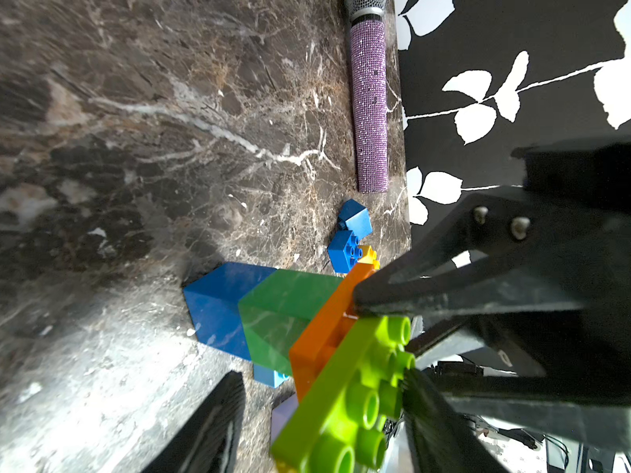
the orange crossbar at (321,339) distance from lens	8.7 centimeters
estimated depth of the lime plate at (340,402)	6.7 centimeters
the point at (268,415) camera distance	19.8 centimeters
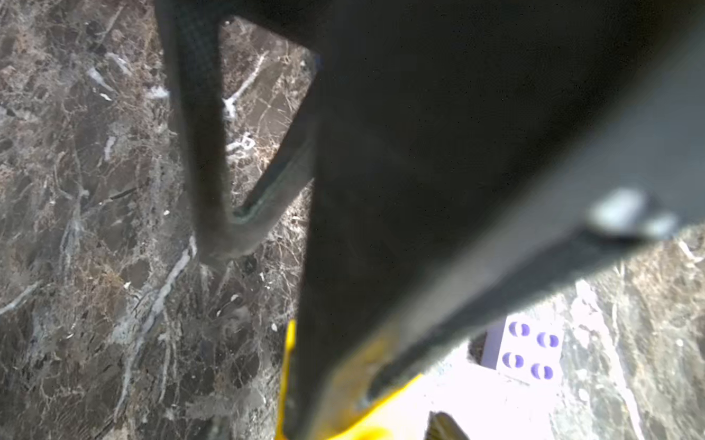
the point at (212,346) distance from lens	20.0 centimeters
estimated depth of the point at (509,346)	20.0 centimeters
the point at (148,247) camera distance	20.9 centimeters
